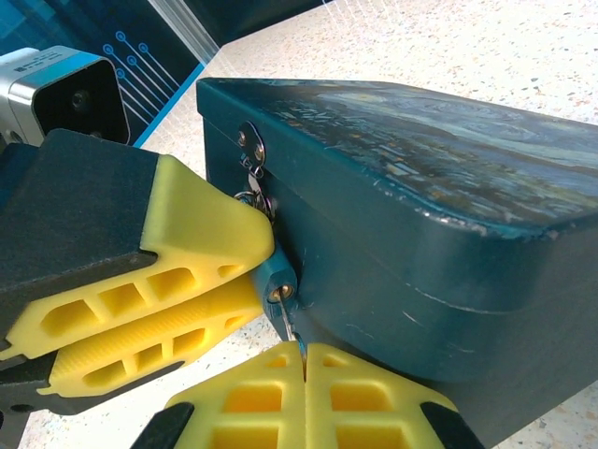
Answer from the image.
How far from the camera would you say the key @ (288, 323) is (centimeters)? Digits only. 11.5
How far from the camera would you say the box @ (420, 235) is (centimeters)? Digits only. 6.1
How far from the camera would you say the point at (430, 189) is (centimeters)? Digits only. 6.5
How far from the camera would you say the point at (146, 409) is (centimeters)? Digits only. 26.5
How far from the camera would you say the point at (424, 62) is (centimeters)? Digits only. 32.6
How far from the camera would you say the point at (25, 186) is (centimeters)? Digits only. 8.6
